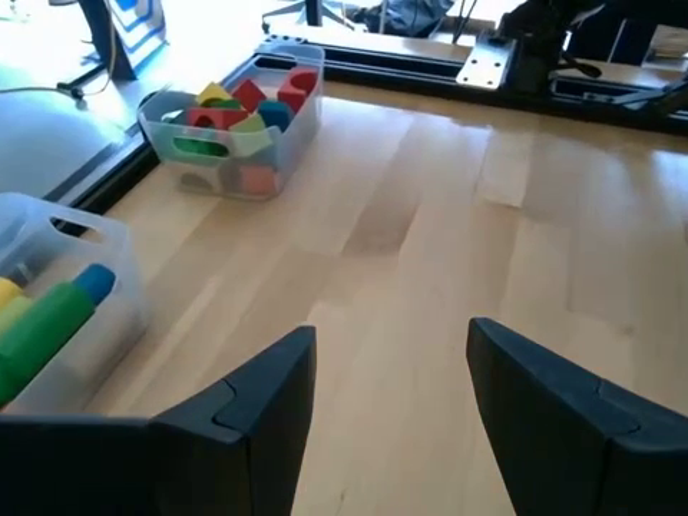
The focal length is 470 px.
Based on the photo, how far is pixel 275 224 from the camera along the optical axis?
0.441 m

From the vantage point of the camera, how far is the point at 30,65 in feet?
9.213

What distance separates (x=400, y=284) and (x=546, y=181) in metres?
0.210

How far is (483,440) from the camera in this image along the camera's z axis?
0.965ft

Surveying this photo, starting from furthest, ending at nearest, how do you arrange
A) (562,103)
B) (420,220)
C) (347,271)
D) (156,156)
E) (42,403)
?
(562,103)
(156,156)
(420,220)
(347,271)
(42,403)

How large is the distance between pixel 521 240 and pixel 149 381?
0.329 metres

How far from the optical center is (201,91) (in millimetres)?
499

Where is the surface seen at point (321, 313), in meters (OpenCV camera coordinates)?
(-0.018, 0.044, 0.367)

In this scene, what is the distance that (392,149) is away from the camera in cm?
52.2

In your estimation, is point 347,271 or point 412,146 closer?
point 347,271

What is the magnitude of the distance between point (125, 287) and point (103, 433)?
32.7cm

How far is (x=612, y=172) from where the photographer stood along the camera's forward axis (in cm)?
48.5

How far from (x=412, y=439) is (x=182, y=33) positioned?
11.237 feet

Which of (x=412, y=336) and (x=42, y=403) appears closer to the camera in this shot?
(x=42, y=403)

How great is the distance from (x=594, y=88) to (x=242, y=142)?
443 millimetres

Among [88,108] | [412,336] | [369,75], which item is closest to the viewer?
[412,336]

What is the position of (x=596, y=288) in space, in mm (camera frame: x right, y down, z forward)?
(205, 25, 379)

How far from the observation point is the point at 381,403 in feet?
1.028

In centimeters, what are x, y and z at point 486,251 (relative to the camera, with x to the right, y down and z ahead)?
(12.5, -0.6, 41.0)

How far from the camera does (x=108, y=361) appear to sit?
1.067ft

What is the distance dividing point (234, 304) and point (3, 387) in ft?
0.530

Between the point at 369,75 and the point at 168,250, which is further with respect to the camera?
the point at 369,75

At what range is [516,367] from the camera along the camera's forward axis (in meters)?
0.081
